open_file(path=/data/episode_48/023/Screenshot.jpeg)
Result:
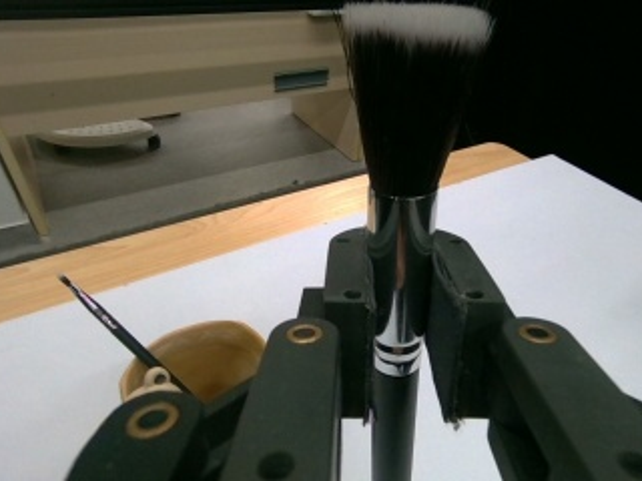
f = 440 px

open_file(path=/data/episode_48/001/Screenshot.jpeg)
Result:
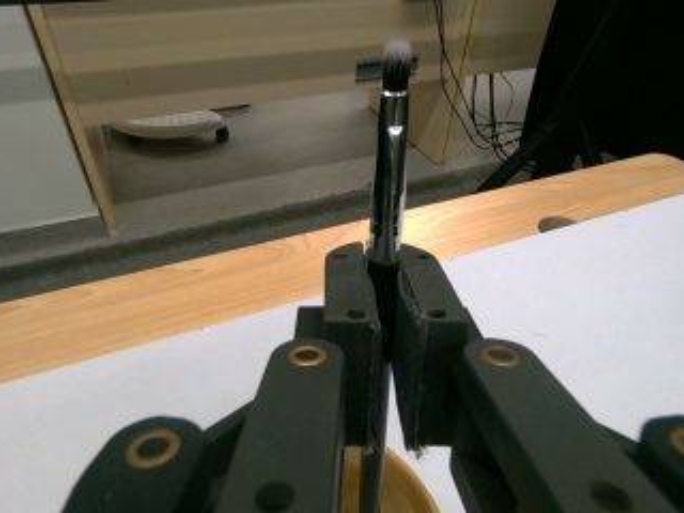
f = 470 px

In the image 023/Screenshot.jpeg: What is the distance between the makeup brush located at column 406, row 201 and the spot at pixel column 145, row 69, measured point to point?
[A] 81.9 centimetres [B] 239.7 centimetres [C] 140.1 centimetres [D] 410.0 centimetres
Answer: C
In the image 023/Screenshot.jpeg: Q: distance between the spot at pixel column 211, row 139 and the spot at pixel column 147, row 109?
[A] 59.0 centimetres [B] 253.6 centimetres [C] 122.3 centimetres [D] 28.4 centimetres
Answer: A
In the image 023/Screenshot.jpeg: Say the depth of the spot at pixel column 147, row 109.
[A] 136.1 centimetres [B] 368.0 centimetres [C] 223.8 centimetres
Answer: A
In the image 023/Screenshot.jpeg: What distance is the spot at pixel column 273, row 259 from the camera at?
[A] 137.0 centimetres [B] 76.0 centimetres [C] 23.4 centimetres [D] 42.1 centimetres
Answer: D
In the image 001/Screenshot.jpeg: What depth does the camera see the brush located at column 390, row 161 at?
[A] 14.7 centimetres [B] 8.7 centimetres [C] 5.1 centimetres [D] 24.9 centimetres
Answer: B
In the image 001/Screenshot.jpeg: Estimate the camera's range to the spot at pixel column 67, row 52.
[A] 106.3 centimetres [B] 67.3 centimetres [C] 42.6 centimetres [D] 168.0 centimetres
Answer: A
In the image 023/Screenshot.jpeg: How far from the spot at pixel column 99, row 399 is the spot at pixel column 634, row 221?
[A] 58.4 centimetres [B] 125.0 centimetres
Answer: A
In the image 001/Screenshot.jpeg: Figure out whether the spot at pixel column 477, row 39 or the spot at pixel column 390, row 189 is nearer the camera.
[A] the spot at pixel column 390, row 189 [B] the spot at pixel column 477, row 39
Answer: A
